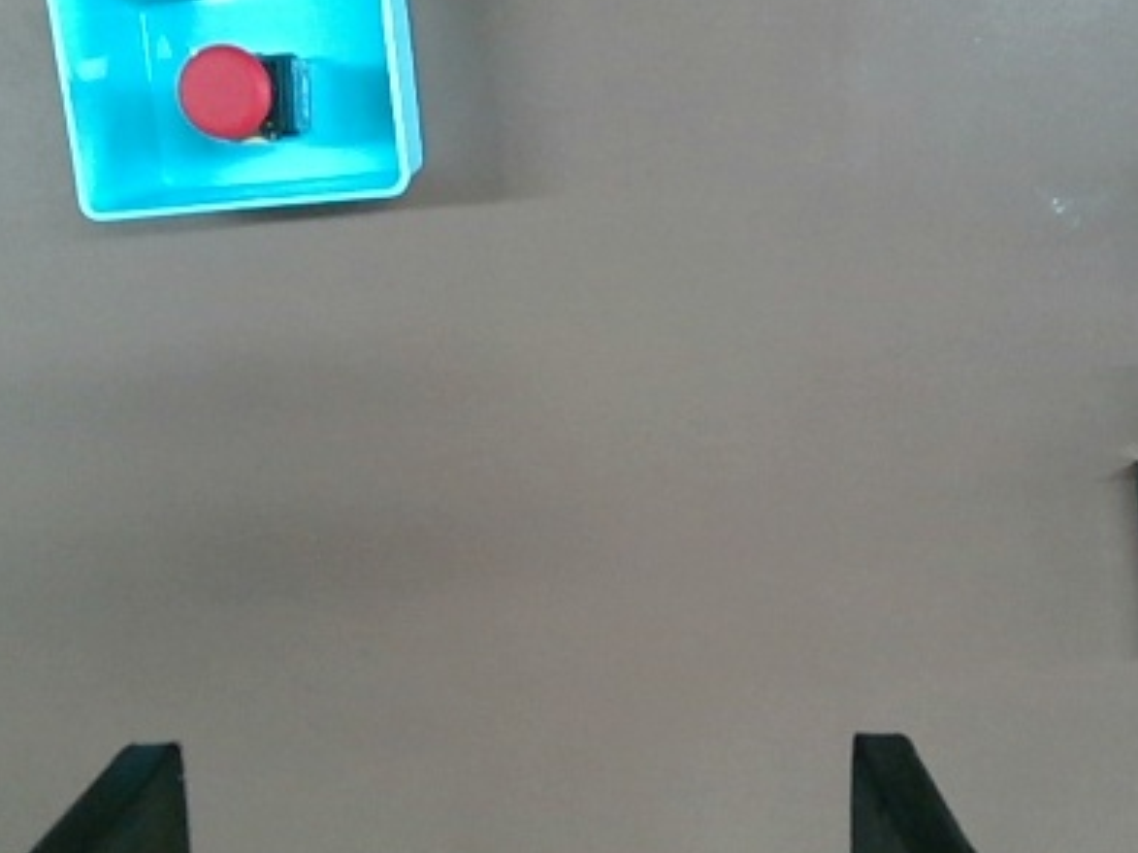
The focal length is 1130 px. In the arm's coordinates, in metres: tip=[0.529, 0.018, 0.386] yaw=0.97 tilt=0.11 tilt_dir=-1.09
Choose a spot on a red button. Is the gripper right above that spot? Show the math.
Red button: pixel (222, 80)
Going straight down, the gripper lands at: (618, 314)
Offset right in the picture ≈ -0.159 m
Offset up in the picture ≈ 0.114 m
Picture right, in the arm's axes = (cos(yaw), sin(yaw)) = (cos(0.97), sin(0.97)) = (0.565, 0.825)
Picture up, in the arm's axes = (-sin(yaw), cos(yaw)) = (-0.825, 0.565)
Move = offset right × picture right + offset up × picture up = -0.159 × (0.565, 0.825) + 0.114 × (-0.825, 0.565) = (-0.184, -0.067) m
New position = tip + move = (0.529, 0.018) + (-0.184, -0.067) = (0.345, -0.049) m
Length of the move = √((-0.184)² + (-0.067)²) = 0.196 m
Lined up (within 0.02 m)? 0.196 ≥ 0.02, so no
